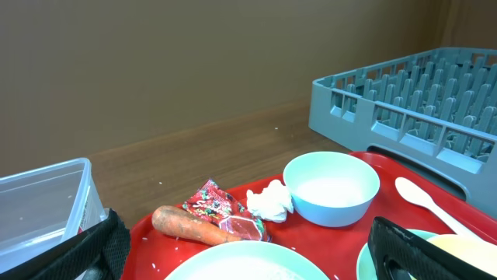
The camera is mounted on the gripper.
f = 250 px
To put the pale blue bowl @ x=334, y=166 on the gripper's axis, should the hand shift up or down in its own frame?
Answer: Down
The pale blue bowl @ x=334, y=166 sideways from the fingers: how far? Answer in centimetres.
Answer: Right 12.7 cm
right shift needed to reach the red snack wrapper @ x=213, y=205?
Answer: No
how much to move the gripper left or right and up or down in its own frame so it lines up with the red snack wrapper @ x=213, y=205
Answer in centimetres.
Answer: Left 4.9 cm, then down 15.9 cm
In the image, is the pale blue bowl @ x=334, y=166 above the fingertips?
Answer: Yes
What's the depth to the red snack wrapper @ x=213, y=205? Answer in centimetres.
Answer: Approx. 34.4 cm
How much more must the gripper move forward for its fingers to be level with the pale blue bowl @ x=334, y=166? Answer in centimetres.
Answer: Approx. 24.8 cm
